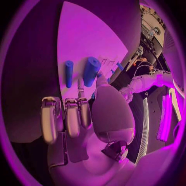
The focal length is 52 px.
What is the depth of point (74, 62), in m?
0.095
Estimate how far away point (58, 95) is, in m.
0.128
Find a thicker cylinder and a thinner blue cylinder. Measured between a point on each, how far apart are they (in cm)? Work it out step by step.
Thicker cylinder: at (91, 70), depth ≈ 11.1 cm
Thinner blue cylinder: at (69, 73), depth ≈ 8.4 cm
Gap across the image ≈ 4.0 cm
Depth gap = 11.1 − 8.4 = 2.7 cm
Distance = √(gap across the image² + depth gap²) = √(4.0² + 2.7²) = 4.8 cm
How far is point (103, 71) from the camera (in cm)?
18.0
